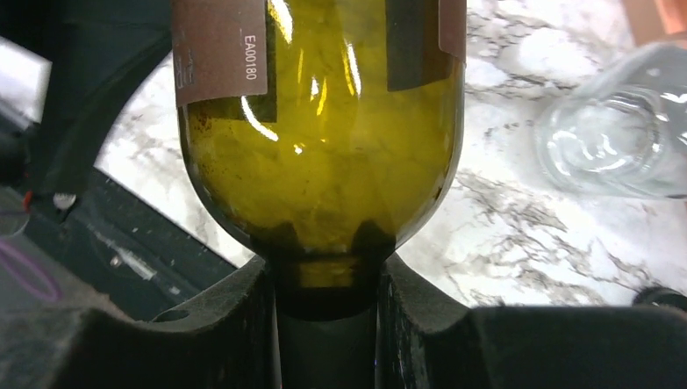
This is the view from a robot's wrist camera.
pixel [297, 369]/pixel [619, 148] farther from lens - pixel [619, 148]
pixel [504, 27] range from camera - 34.3 centimetres
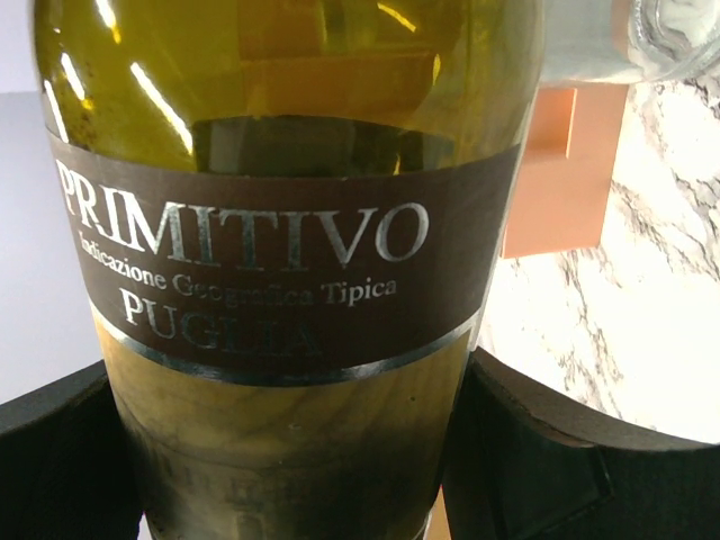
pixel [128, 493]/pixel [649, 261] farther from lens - pixel [649, 261]
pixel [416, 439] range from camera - 8.3 centimetres
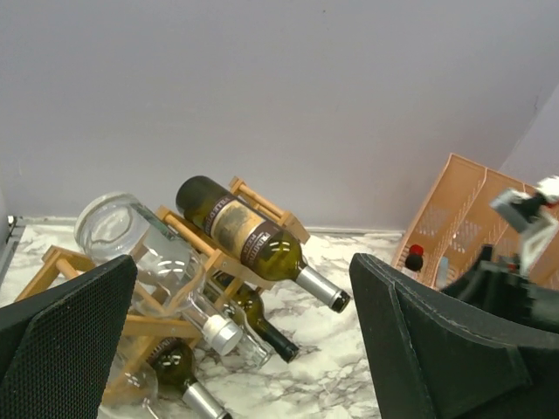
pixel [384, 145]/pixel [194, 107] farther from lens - pixel [384, 145]
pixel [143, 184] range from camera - 81.0 centimetres
